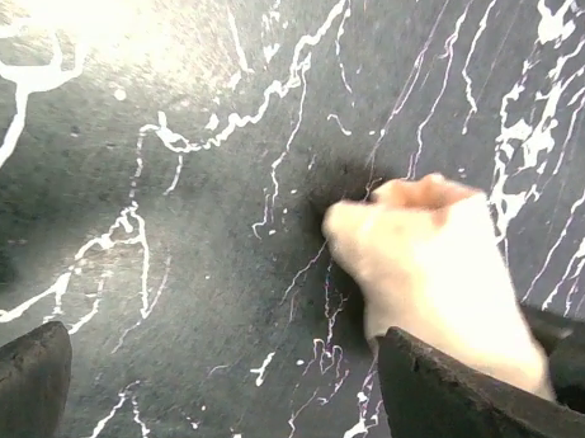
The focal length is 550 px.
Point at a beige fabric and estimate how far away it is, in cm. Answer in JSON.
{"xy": [410, 241], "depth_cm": 18.2}
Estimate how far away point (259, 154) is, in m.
0.190
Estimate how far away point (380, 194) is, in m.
0.212
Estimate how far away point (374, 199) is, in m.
0.214
